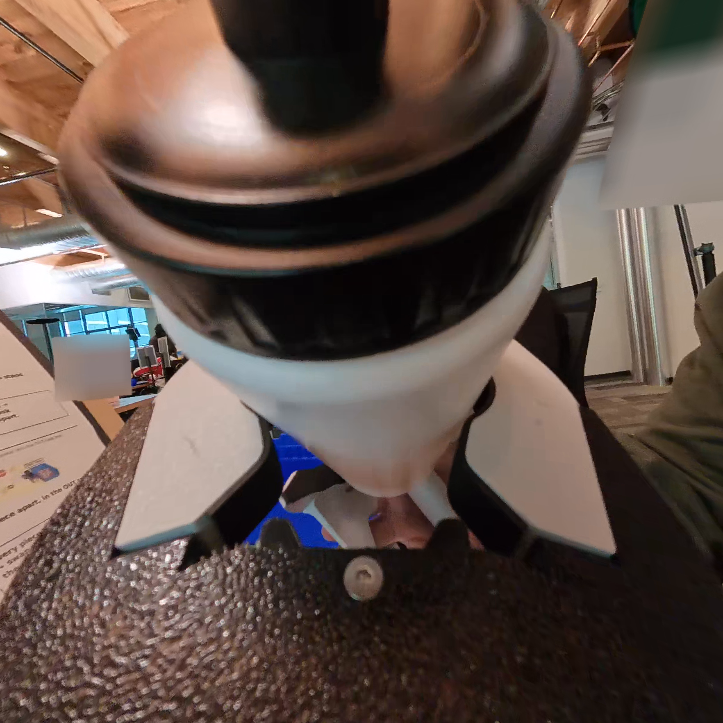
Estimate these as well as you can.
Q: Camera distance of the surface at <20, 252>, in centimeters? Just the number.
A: 418.0
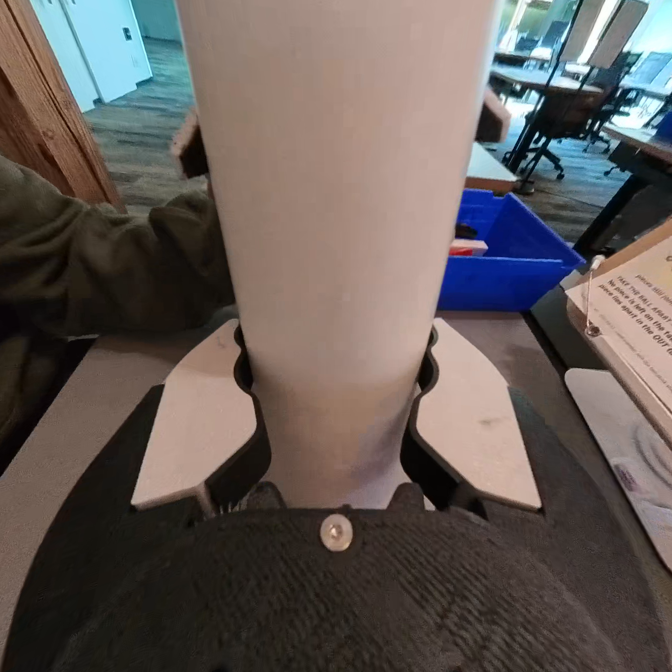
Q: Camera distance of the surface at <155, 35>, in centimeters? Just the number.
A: 396.3
